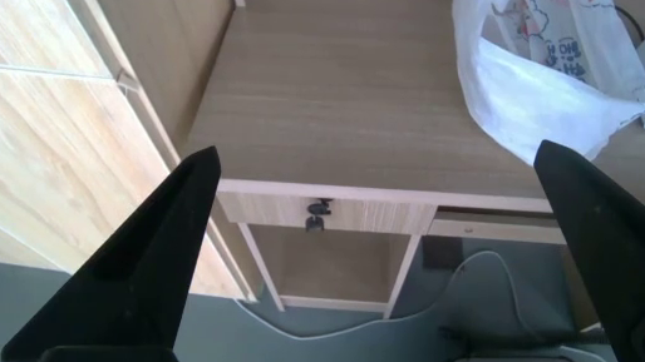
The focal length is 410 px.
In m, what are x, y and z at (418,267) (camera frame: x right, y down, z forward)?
(0.256, 0.234, 1.128)

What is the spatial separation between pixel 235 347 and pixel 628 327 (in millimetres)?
1065

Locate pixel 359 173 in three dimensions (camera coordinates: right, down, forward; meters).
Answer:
(0.041, -0.008, 0.478)

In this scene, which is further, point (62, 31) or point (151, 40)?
point (151, 40)

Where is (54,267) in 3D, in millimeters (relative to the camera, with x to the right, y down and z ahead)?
(-669, 216, 1067)

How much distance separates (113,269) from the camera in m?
0.085

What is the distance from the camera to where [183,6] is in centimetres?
51.1

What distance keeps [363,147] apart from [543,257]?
87.4cm

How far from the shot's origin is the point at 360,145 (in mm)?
500

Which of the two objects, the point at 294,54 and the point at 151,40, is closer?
the point at 151,40

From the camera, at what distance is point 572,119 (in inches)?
16.55

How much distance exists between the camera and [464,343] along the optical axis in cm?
101.8

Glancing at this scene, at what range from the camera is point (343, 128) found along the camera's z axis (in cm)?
51.6

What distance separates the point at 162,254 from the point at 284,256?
36.90 inches

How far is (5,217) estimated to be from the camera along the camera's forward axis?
784 millimetres

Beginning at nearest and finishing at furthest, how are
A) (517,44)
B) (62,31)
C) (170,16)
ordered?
1. (62,31)
2. (170,16)
3. (517,44)

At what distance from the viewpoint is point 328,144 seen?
502mm

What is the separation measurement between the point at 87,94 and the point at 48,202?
1.137ft

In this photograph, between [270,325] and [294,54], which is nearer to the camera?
[294,54]

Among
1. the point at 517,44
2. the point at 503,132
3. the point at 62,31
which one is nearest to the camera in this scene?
the point at 62,31

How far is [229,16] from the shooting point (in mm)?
641

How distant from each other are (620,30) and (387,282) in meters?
0.704

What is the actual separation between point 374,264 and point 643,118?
0.654 meters
